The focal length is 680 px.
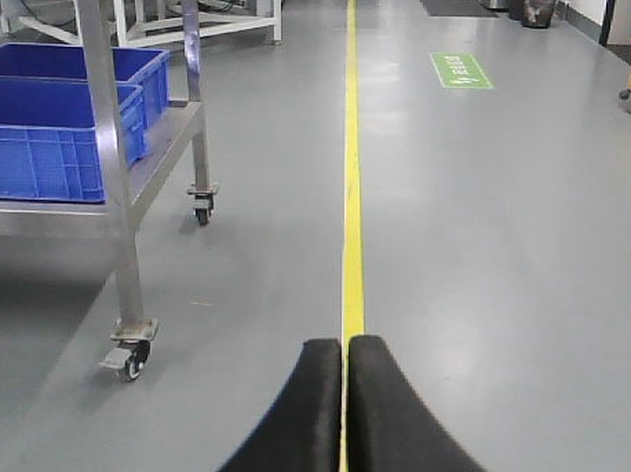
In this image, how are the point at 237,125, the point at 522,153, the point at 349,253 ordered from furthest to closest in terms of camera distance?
the point at 237,125, the point at 522,153, the point at 349,253

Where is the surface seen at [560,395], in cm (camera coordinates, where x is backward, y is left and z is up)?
(-150.7, -54.0, -35.3)

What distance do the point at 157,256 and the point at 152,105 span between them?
1.471 feet

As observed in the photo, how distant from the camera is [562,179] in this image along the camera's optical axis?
101.09 inches

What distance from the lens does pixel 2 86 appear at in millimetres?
1677

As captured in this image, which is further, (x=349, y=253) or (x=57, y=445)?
(x=349, y=253)

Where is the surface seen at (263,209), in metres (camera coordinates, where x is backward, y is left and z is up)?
(-2.299, 0.173, 0.088)

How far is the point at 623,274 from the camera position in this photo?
1.963 m

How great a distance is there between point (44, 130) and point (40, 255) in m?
0.732

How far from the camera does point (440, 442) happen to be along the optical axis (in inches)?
3.33

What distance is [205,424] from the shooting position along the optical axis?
4.667ft

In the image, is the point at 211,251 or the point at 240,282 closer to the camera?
the point at 240,282

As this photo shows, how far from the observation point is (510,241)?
6.982 feet

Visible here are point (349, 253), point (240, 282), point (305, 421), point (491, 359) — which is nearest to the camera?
point (305, 421)

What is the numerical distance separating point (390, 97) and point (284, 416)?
136.21 inches

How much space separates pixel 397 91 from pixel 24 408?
2556mm

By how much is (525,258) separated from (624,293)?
0.291m

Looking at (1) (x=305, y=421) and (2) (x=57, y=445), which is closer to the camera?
(1) (x=305, y=421)

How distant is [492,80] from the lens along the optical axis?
3734 mm

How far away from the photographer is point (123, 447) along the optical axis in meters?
1.368

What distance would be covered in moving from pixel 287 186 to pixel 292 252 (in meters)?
0.474

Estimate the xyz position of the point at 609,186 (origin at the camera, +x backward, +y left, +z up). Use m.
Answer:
(-2.510, -1.095, 0.185)

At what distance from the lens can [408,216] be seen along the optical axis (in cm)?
227.2
